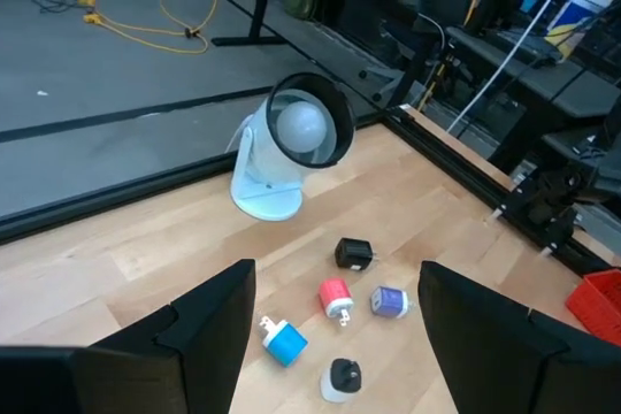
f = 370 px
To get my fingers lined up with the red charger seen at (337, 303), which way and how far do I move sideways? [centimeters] 3.0 centimeters right
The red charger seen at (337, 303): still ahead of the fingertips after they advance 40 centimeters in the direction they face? Nope
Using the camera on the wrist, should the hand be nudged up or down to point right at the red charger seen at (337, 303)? Down
